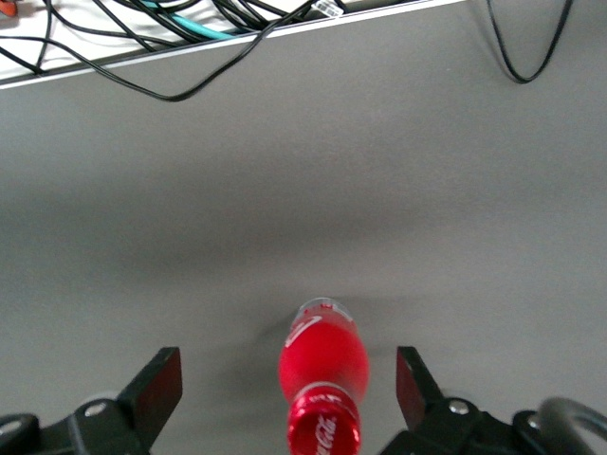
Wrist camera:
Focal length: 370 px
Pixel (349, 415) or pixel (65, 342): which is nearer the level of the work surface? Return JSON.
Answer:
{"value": "pixel (65, 342)"}
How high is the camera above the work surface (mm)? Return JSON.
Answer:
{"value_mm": 309}
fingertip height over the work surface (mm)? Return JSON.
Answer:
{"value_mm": 152}
